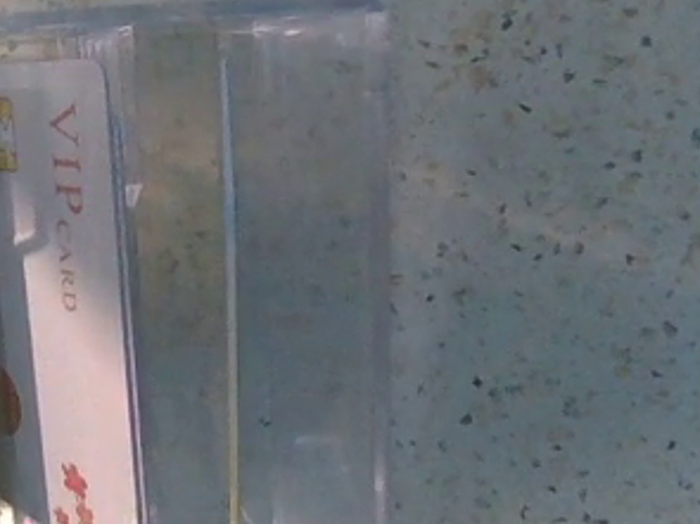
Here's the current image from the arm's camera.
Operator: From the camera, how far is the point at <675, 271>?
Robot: about 197 millimeters
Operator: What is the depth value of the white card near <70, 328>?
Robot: about 134 millimeters
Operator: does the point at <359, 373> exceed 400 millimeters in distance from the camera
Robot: nope
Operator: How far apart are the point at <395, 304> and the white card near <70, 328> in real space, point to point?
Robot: about 77 millimeters
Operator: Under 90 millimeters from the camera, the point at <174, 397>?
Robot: nope
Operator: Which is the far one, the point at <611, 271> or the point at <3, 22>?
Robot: the point at <611, 271>
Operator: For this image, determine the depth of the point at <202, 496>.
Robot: about 188 millimeters
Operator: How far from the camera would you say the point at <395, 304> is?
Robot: about 192 millimeters
